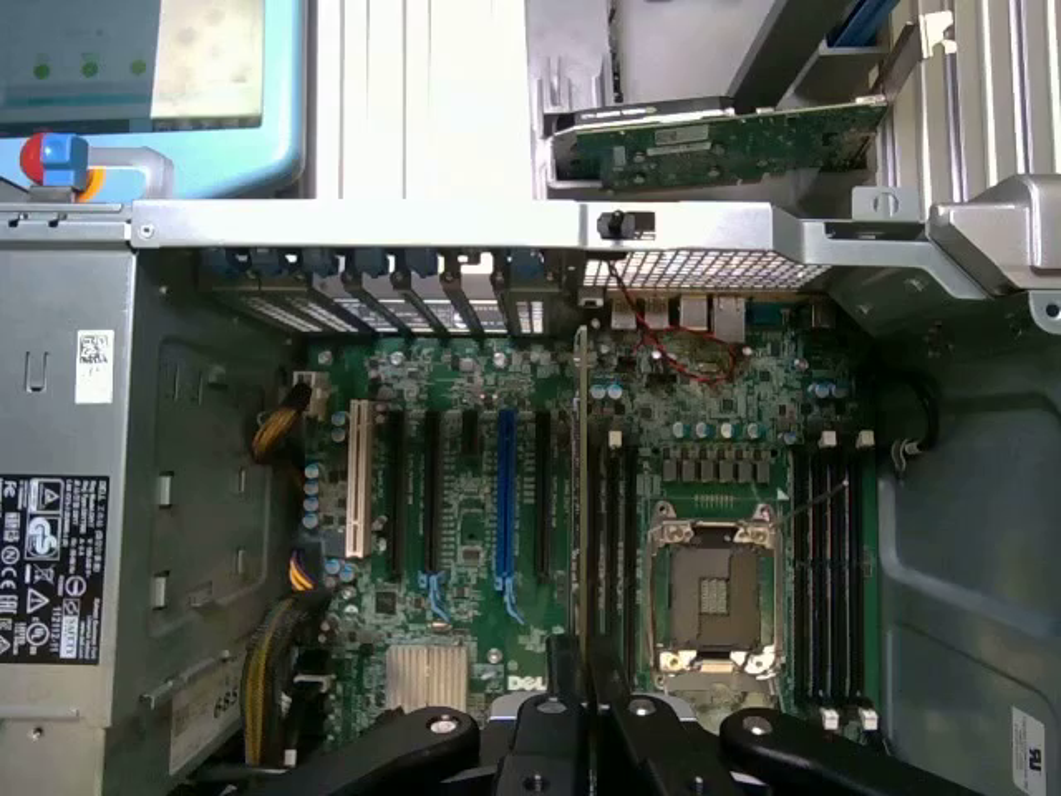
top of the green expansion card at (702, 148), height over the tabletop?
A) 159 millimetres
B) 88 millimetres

B)

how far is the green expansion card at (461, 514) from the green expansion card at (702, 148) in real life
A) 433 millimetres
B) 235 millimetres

B)

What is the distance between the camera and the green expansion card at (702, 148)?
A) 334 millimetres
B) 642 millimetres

A)

